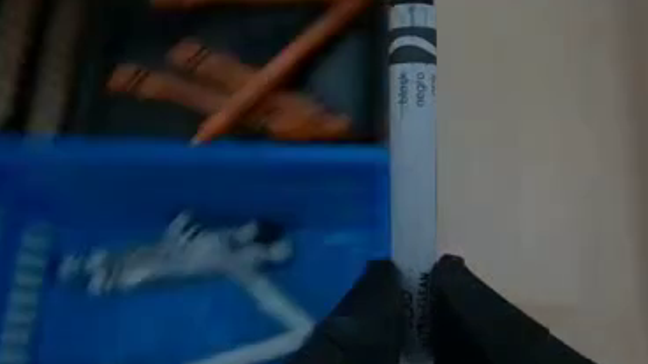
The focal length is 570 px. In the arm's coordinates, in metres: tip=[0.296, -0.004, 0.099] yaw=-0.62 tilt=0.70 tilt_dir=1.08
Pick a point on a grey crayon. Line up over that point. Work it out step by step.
Grey crayon: pixel (409, 131)
Going straight down, the gripper lands at: (419, 331)
Gap right in the picture: about 0.000 m
Gap up in the picture: about 0.024 m
Picture right, in the arm's axes = (cos(yaw), sin(yaw)) = (cos(-0.62), sin(-0.62)) = (0.814, -0.581)
Picture up, in the arm's axes = (-sin(yaw), cos(yaw)) = (0.581, 0.814)
Move = gap right * picture right + gap up * picture up = 0.000 * (0.814, -0.581) + 0.024 * (0.581, 0.814) = (0.014, 0.020) m
Target = tip + move = (0.296, -0.004) + (0.014, 0.020) = (0.310, 0.016) m
Length of the move = sqrt(0.014^2 + 0.020^2) = 0.024 m
Lined up to begin with (within 0.02 m)? 0.024 >= 0.02, so no
